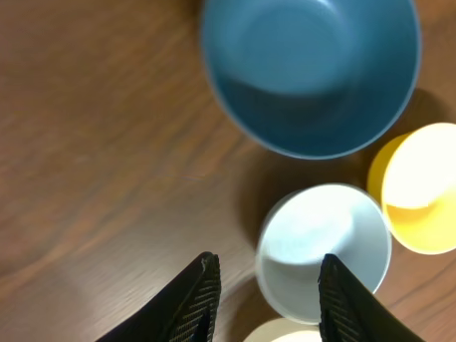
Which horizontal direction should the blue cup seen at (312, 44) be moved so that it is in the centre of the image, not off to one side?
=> left
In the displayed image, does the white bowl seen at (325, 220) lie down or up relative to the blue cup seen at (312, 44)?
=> down
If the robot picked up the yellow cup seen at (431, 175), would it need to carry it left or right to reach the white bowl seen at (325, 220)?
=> left
